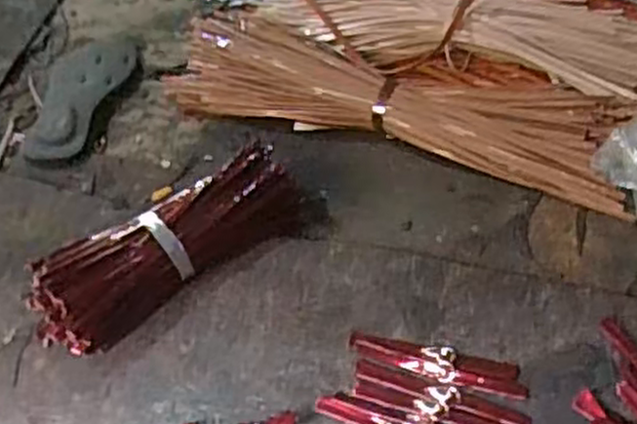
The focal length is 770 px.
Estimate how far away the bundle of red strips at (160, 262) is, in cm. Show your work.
Endpoints: (38, 327), (294, 187)
Actual size: about 26.8 cm
Size in the image = sqrt((294 - 38)^2 + (327 - 187)^2) = 292 px
Distance = focal length * actual size / size in the image = 770 * 26.8 / 292 = 70.7 cm
